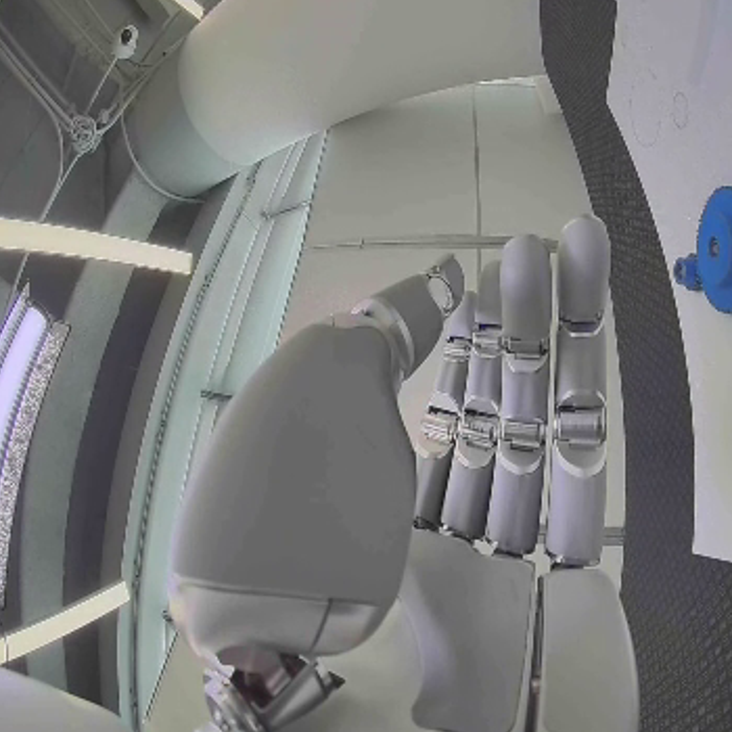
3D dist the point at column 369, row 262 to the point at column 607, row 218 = 37.5 inches.
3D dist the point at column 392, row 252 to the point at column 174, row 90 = 47.0 inches.
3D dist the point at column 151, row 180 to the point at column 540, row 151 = 81.3 inches.
